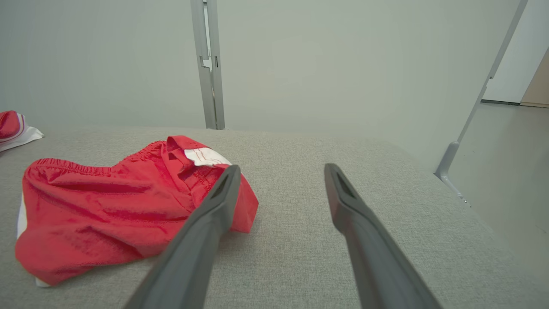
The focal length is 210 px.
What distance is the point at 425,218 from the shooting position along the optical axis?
289mm

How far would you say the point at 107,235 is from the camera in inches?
7.81

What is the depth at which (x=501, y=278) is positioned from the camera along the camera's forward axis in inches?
8.68

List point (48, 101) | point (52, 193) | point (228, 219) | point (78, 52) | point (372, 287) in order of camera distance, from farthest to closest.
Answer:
point (48, 101) > point (78, 52) > point (52, 193) > point (228, 219) > point (372, 287)

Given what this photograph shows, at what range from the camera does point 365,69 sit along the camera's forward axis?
0.722 meters

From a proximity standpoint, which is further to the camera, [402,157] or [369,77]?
[369,77]

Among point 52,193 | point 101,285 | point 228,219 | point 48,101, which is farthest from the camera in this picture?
point 48,101

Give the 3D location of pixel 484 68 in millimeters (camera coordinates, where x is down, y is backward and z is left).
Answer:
(-301, -710, -737)

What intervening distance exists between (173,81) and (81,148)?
0.434 metres

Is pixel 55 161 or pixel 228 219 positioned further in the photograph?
pixel 55 161

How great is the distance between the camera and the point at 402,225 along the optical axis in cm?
27.4

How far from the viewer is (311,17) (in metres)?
0.650

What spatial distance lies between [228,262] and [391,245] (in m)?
0.195

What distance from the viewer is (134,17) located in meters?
0.649

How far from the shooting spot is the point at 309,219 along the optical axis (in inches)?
10.68

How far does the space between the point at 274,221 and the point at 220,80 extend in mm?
626

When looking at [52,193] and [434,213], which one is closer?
[52,193]

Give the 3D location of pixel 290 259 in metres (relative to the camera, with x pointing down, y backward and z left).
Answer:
(0.113, -0.227, -0.017)

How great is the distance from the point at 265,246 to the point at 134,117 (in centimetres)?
82.3

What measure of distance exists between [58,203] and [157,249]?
143mm

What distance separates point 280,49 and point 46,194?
0.670 m

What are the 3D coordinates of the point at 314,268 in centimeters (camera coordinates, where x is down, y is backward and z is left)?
(11.9, -22.0, -4.2)

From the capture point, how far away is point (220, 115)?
818mm
